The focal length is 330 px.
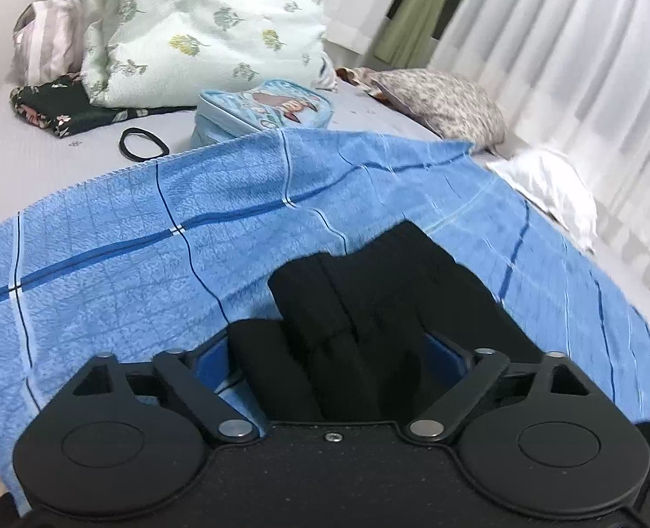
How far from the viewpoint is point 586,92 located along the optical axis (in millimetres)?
983

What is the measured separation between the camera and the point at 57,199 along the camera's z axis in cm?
15.3

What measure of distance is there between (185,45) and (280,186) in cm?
24.6

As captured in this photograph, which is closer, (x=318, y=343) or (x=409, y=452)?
(x=409, y=452)

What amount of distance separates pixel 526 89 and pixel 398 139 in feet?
4.188

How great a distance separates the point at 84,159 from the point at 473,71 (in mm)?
1679

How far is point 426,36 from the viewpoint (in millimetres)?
1307

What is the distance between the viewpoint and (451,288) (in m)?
0.195

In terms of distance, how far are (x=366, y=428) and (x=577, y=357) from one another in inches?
13.41

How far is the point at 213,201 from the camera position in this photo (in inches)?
8.69

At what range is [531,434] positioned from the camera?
50mm

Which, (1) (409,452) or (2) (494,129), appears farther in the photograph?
(2) (494,129)

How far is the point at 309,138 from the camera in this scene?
0.954 ft

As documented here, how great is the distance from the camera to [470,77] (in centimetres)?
132.1

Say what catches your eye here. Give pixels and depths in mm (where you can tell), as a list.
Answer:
- light blue pouch [265,106]: 292 mm
- pants [348,312]: 158 mm
- black hair band [143,143]

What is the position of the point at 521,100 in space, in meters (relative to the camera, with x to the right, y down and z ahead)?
(0.941, -0.780, 1.214)

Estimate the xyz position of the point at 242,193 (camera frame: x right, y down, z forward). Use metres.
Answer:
(-0.063, -0.054, 0.240)

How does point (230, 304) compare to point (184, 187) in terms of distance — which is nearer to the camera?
point (230, 304)
